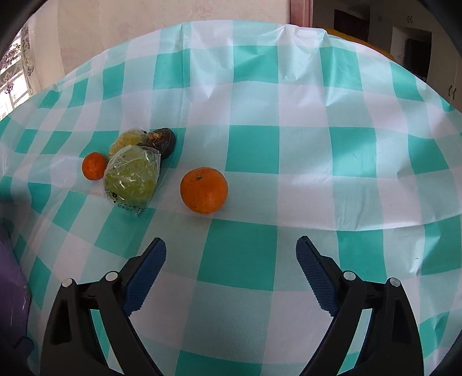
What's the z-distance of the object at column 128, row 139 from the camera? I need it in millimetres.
It's roughly 189 millimeters from the lens.

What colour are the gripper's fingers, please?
The gripper's fingers are black.

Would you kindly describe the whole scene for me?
A table is covered with a teal-and-white striped cloth, and a few fruit-like items are grouped towards the left, with an orange one a little apart from the rest. Two black gripper fingers come in from the bottom edge, and part of a room can be seen beyond the table.

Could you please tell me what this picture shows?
Several round, fruit-like items sit on a striped cloth, with the dark tips of a gripper reaching in from the bottom of the picture.

